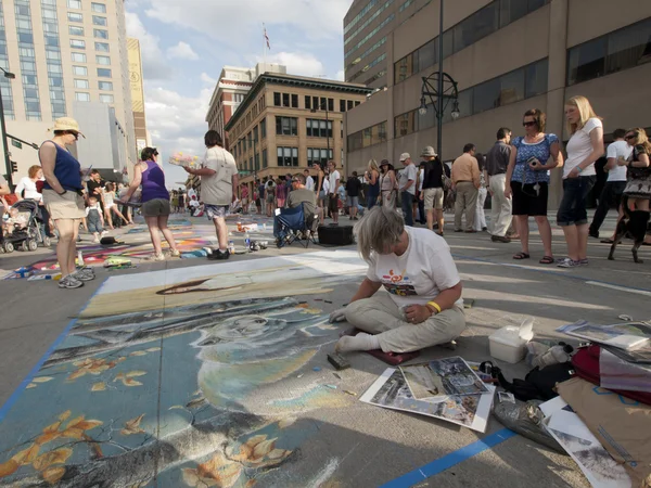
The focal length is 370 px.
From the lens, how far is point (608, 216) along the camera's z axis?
10797 millimetres

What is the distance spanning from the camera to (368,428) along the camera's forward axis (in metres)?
1.53

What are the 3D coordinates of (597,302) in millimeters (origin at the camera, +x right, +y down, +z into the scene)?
(2211, 472, 2980)

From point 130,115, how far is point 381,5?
56.9m

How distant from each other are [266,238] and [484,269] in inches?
196

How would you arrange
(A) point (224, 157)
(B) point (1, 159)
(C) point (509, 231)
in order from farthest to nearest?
(B) point (1, 159)
(C) point (509, 231)
(A) point (224, 157)

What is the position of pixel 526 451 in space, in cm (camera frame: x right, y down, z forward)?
(75, 77, 137)

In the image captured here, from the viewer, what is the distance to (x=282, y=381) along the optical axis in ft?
6.35

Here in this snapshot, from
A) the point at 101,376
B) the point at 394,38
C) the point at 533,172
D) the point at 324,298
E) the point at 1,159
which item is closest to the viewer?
the point at 101,376

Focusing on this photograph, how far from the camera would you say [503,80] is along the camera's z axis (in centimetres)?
1723

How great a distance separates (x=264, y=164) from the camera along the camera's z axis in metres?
47.8

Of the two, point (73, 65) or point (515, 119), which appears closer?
point (515, 119)

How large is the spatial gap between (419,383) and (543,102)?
57.4 ft

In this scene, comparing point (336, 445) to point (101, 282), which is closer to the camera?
point (336, 445)

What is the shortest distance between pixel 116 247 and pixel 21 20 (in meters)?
74.5

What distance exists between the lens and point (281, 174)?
45.8m

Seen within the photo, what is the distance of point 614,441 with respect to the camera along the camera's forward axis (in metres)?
1.26

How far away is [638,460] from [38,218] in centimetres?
974

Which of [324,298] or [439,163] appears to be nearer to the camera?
[324,298]

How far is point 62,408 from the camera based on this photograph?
173 centimetres

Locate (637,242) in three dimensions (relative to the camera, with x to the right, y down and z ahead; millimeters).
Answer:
(3665, -19, 4305)

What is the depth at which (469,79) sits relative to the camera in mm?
19141

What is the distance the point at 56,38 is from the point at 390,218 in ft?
264
